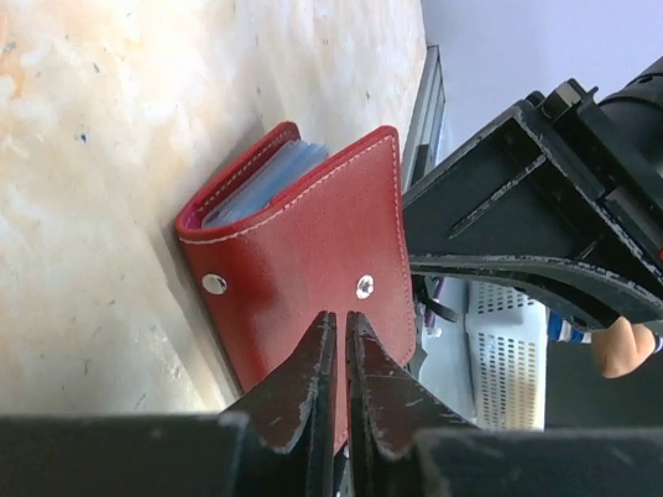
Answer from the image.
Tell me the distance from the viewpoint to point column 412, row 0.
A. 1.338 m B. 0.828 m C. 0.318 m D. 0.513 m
D.
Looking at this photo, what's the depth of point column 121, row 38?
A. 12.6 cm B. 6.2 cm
A.
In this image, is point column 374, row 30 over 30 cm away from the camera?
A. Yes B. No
A.
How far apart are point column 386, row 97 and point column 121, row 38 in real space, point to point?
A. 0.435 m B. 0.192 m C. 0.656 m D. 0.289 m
D.
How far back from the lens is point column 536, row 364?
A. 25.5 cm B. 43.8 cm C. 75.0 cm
C.
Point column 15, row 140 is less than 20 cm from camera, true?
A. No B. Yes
B.
